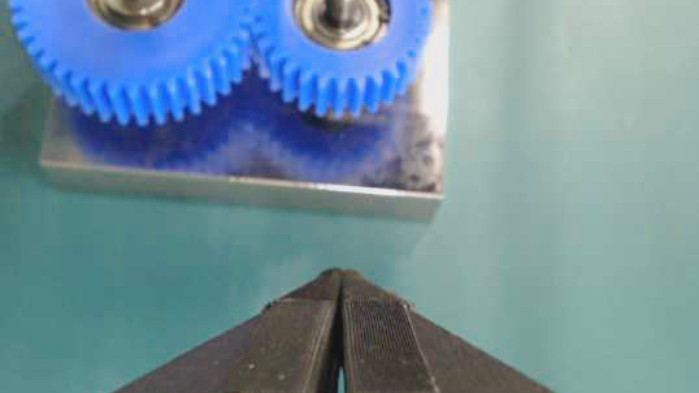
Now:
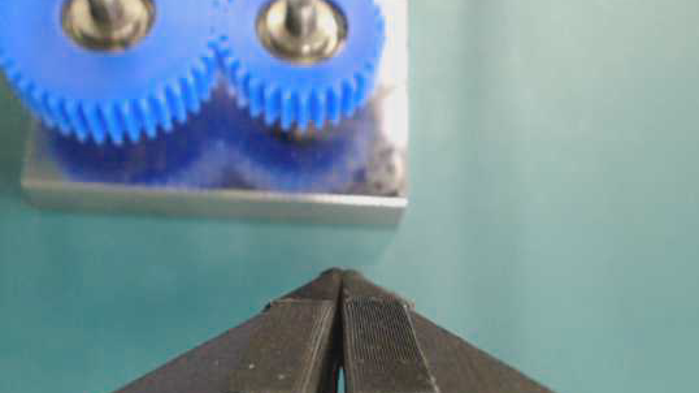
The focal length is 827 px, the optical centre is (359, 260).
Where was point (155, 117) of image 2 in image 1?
[182, 99]
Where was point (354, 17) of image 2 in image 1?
[397, 1]
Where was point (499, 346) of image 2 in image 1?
[533, 351]
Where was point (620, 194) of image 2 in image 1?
[666, 195]
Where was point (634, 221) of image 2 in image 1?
[680, 224]
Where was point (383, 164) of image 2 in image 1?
[420, 155]
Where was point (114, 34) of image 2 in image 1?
[143, 11]
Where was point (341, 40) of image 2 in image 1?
[382, 25]
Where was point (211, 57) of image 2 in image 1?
[244, 39]
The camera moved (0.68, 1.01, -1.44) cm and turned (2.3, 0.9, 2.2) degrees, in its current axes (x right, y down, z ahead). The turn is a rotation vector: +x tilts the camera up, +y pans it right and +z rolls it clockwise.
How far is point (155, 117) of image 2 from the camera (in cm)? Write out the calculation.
Same point in image 1: (182, 99)
Lens distortion: small
With the camera's turn undone = (182, 99) rotated by (-2.3, -0.9, -2.2) degrees = (164, 140)
Shift in y = 140 - 117 = 23 px
Pixels from centre = 140 - 260 = -120 px
Depth = (focal length * move down - pixels from centre * move ahead) / shift = (827 * 1.01 - (-120) * (-1.44)) / 23 = (835.27 - 172.8) / 23 = 662.47 / 23 = 28.8 cm
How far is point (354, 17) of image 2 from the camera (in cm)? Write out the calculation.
Same point in image 1: (397, 1)
Lens distortion: small
With the camera's turn undone = (397, 1) rotated by (-2.3, -0.9, -2.2) degrees = (374, 36)
Shift in x = 374 - 354 = 20 px
Pixels from centre = 374 - 359 = 15 px
Depth = (focal length * move right - pixels from centre * move ahead) / shift = (827 * 0.68 - 15 * (-1.44)) / 20 = (562.36 - (-21.6)) / 20 = 583.96 / 20 = 29.2 cm
